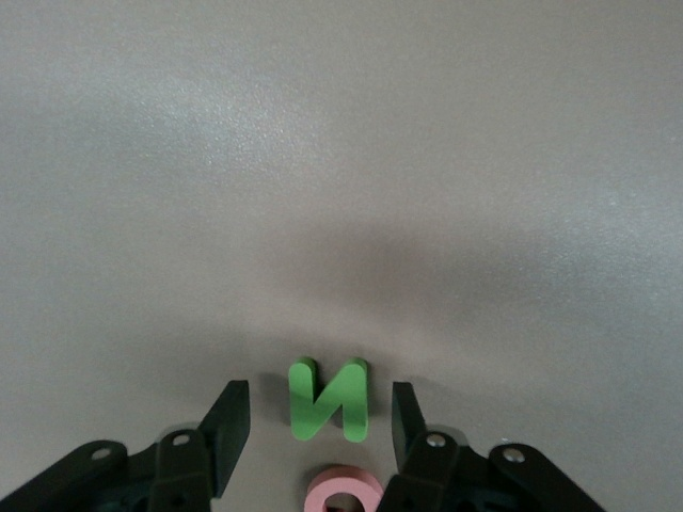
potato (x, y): No potato in this image
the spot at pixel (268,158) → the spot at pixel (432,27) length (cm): 7.5
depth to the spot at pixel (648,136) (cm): 14.5
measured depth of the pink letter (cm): 16.3
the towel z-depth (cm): No towel visible
